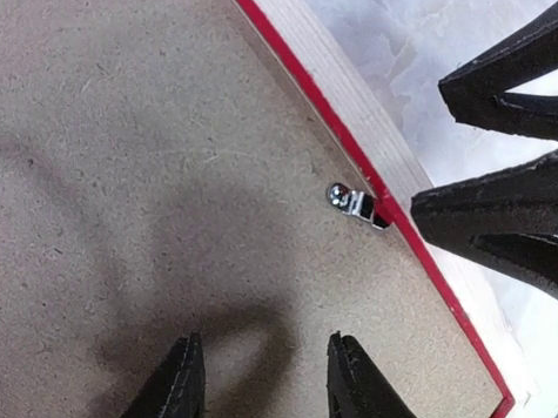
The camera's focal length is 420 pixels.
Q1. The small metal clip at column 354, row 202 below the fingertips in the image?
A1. No

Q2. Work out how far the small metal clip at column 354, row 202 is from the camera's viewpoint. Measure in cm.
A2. 12.0cm

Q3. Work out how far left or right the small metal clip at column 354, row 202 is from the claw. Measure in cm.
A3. Right by 2.7cm

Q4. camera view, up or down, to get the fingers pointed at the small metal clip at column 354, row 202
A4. Up

